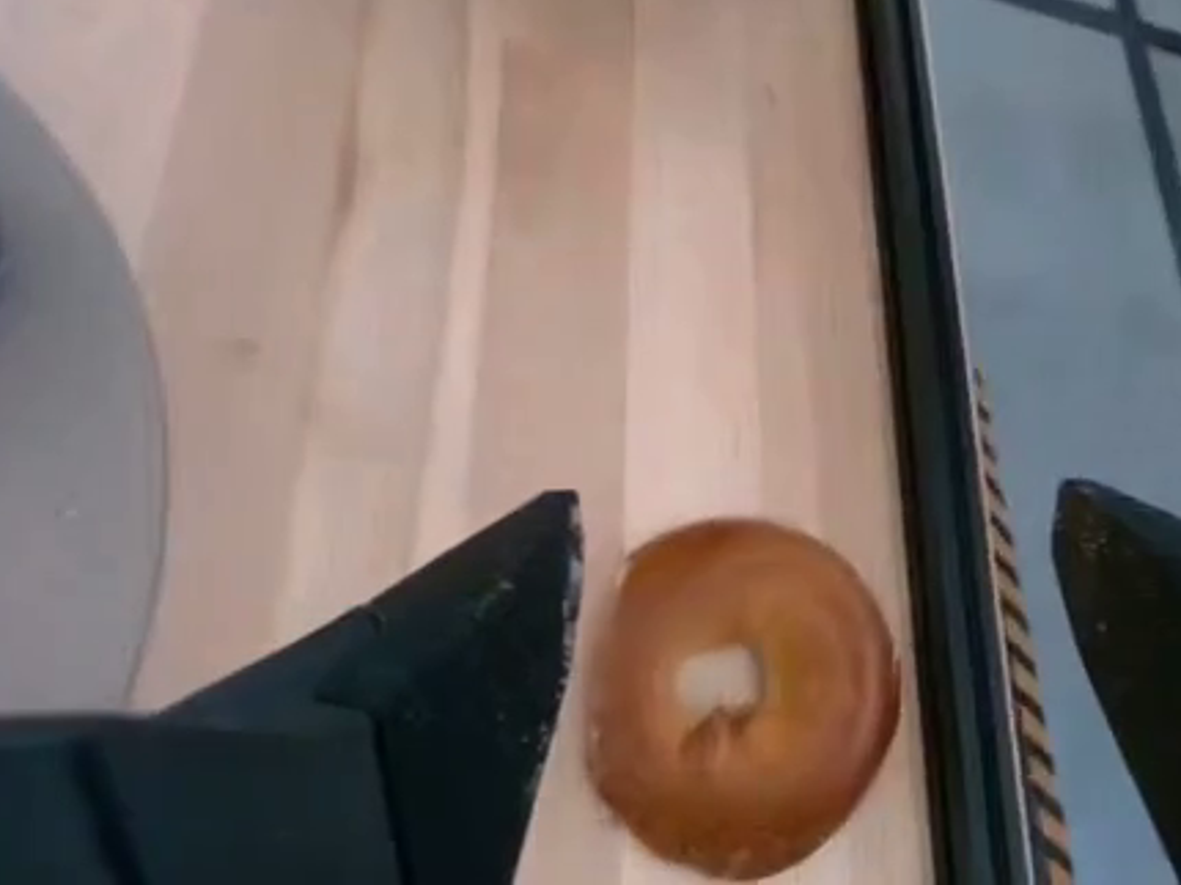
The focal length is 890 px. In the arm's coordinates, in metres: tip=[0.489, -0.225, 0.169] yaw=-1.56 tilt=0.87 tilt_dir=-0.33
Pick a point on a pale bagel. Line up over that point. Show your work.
Pale bagel: pixel (742, 696)
Going straight down, the gripper lands at: (529, 694)
Offset right in the picture ≈ 0.058 m
Offset up in the picture ≈ 0.000 m
Picture right, in the arm's axes = (cos(yaw), sin(yaw)) = (cos(-1.56), sin(-1.56)) = (0.011, -1.000)
Picture up, in the arm's axes = (-sin(yaw), cos(yaw)) = (1.000, 0.011)
Move = offset right × picture right + offset up × picture up = 0.058 × (0.011, -1.000) + 0.000 × (1.000, 0.011) = (0.001, -0.058) m
Goal = tip + move = (0.489, -0.225) + (0.001, -0.058) = (0.490, -0.283) m
Length of the move = √(0.001² + (-0.058)²) = 0.058 m
Lined up before moving (within 0.02 m)? 0.058 ≥ 0.02, so no
